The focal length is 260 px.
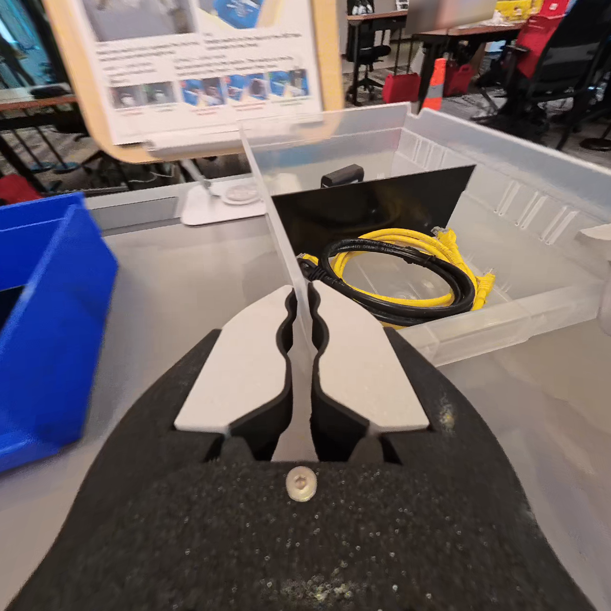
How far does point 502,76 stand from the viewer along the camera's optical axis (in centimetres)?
209.9

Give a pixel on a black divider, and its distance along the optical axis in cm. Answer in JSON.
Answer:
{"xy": [363, 211], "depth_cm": 24.2}

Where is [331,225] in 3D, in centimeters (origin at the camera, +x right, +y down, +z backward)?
(2.5, -7.6, -24.4)

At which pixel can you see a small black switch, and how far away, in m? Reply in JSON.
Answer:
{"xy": [342, 175], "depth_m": 0.289}

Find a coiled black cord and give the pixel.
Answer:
[430, 294]

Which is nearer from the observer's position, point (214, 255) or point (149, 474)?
point (149, 474)

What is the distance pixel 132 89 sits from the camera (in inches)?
12.90

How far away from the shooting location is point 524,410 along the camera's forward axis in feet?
0.71

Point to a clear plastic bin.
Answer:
[495, 317]

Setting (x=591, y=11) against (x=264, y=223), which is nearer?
(x=264, y=223)

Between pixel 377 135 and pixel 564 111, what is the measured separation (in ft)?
12.78

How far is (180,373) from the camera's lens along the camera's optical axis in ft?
0.25

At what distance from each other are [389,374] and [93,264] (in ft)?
1.23

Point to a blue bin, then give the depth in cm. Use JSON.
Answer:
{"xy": [43, 314], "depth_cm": 20.9}

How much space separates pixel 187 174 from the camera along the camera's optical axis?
2306mm

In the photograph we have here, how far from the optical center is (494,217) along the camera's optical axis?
23.1 centimetres

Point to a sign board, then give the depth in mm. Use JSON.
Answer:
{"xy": [205, 66], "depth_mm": 330}

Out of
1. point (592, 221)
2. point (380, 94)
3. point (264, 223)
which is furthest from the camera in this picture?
point (380, 94)

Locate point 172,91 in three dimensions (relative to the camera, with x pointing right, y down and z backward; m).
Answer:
(-0.172, -0.278, -0.333)

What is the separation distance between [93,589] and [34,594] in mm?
12

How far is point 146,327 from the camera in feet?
1.00

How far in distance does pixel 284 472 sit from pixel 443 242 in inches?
10.37

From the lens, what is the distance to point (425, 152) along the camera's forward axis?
0.29 metres
